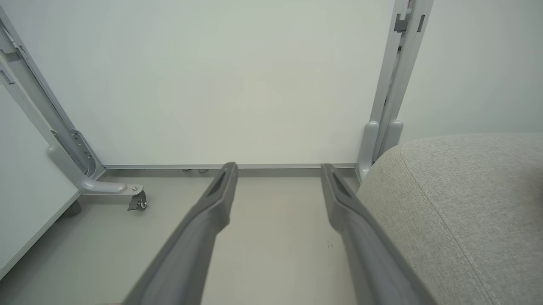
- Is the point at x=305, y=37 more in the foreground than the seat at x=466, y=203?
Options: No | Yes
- No
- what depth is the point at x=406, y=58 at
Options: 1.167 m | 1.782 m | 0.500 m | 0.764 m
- 0.500 m
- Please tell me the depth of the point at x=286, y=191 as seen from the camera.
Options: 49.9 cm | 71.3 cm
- 71.3 cm
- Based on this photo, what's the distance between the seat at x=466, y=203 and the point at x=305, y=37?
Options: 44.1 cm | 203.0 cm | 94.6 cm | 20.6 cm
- 44.1 cm
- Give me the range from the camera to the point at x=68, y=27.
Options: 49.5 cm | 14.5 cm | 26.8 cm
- 49.5 cm
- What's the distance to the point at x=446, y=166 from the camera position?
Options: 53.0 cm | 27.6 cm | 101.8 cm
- 27.6 cm
